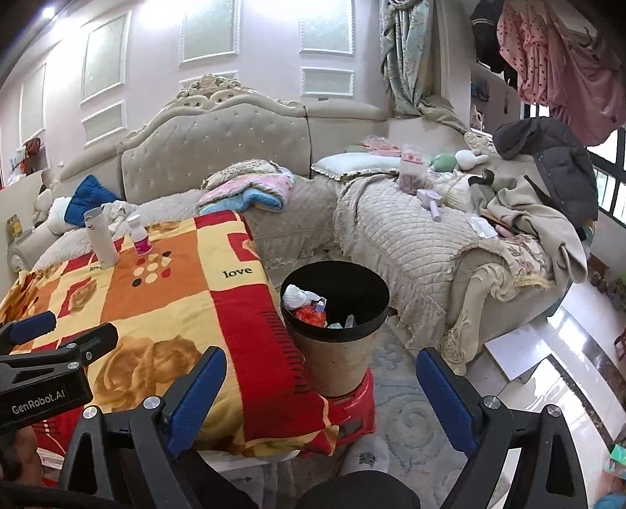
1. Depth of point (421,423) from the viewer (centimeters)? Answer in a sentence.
From the lens, point (421,423) is about 58.4 centimeters away.
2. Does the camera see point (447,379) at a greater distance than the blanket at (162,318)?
No.
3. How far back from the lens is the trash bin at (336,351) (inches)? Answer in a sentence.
The trash bin at (336,351) has a depth from the camera of 15.3 inches.
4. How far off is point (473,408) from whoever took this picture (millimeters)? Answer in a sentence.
The depth of point (473,408) is 62 millimeters.
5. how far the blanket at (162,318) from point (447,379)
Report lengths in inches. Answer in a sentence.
The direct distance between the blanket at (162,318) and point (447,379) works out to 16.7 inches.
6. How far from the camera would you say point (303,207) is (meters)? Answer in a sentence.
The distance between the lens and point (303,207) is 1.345 meters.
